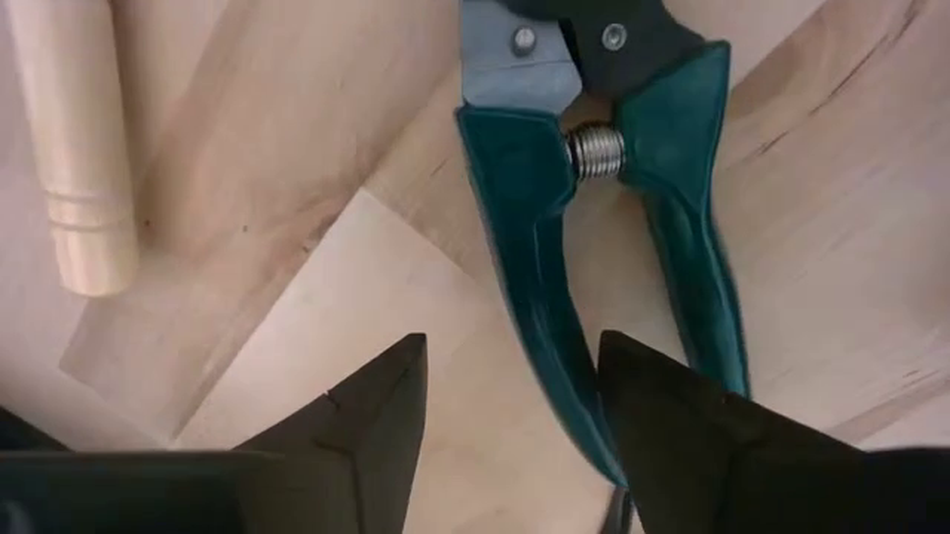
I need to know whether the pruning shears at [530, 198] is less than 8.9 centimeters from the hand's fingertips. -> yes
